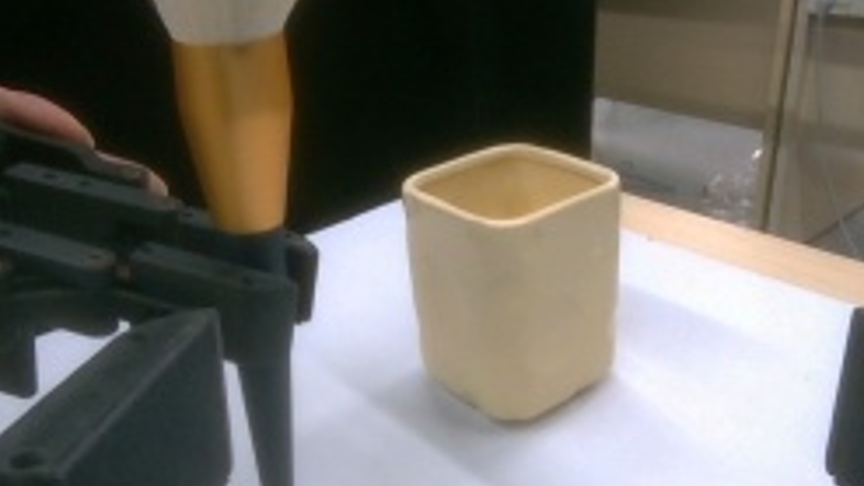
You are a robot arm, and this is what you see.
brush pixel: (232, 103)
